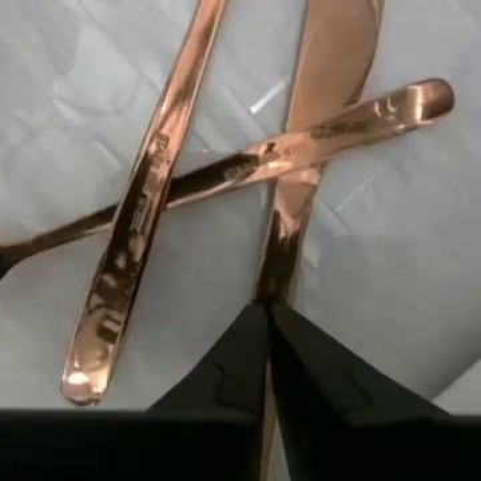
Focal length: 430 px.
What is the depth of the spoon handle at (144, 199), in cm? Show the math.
True size ≈ 1.0 cm
Opposite edges: (125, 194), (165, 206)
Size in the image = √((165 − 125)² + (206 − 194)²) = 42 px
Depth = focal length × true size ÷ size in the image = 430 × 1.0 ÷ 42 = 10.2 cm
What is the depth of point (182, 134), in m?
0.11
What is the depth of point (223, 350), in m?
0.08
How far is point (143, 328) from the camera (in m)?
0.12
